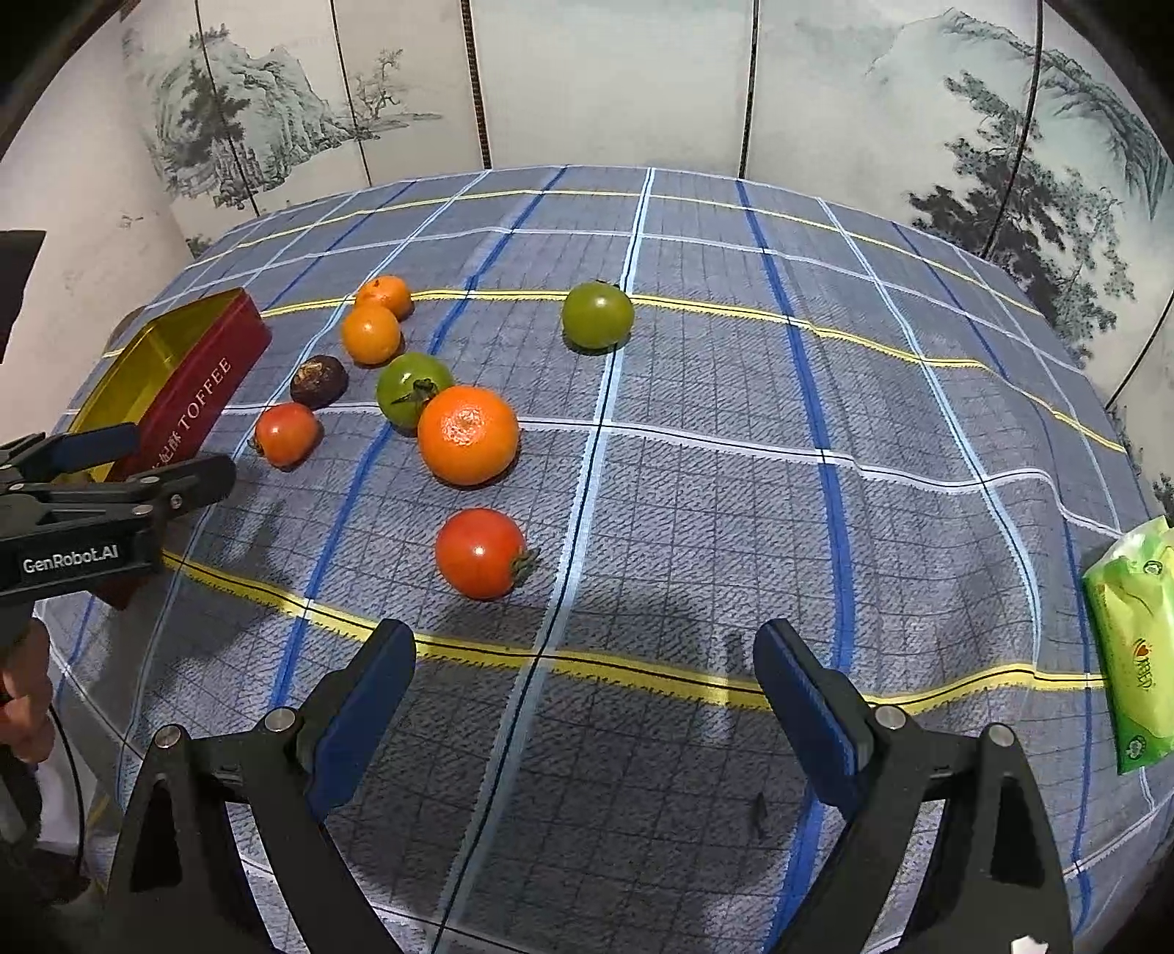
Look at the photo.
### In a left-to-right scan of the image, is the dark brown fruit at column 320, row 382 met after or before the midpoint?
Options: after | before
before

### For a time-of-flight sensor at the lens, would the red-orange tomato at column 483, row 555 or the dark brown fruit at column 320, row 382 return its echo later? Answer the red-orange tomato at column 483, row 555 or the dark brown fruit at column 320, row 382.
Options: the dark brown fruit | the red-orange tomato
the dark brown fruit

